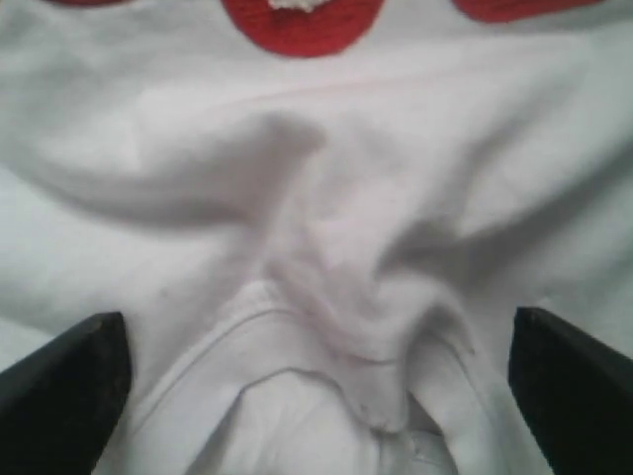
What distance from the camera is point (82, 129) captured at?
11.4 centimetres

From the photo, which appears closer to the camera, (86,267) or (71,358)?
(71,358)

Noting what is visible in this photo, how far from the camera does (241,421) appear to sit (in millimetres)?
134

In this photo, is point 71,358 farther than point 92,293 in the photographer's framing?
No

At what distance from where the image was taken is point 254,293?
0.130 m

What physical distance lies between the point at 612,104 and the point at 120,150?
11.2 centimetres

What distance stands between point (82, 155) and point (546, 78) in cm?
10.6

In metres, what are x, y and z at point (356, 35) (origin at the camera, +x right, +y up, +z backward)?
(0.010, 0.041, -0.111)

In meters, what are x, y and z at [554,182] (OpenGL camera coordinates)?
(0.053, 0.007, -0.109)

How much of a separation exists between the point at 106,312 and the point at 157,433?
0.113 ft

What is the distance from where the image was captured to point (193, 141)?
4.20 inches

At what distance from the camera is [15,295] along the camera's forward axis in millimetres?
120

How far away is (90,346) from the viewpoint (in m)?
0.101

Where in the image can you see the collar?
(369, 389)

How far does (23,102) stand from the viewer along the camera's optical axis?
114 millimetres

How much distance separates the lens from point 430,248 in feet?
0.366

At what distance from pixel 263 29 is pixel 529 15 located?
0.195 ft
